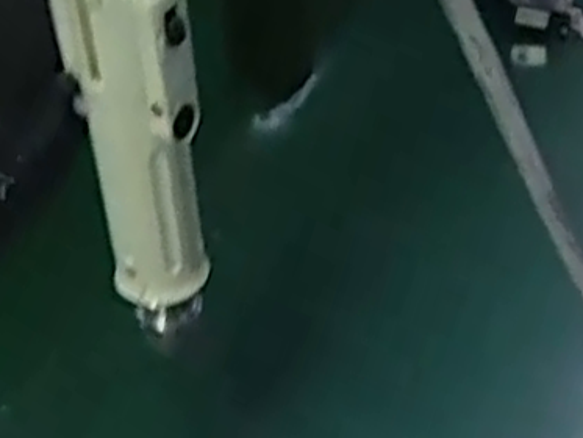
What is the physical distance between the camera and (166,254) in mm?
407

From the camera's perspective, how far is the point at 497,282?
55.9 centimetres

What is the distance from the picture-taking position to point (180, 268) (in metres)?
0.411

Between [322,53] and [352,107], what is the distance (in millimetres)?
42

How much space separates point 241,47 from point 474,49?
16.62 inches

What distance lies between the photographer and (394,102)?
0.795 meters

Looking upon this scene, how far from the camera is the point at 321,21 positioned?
2.554ft

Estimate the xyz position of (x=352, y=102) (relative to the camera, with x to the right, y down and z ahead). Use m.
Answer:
(0.042, -0.080, 0.794)

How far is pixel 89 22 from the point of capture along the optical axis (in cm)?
34.8

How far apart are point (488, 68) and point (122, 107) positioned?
0.388ft

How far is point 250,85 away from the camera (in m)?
0.728

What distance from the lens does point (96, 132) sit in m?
0.380

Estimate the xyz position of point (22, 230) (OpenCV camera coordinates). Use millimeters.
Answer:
(-144, 6, 603)

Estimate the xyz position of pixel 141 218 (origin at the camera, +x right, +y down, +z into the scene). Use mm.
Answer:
(-53, 0, 396)

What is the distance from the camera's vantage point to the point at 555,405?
51.5 centimetres

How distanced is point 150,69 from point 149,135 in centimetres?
2.5
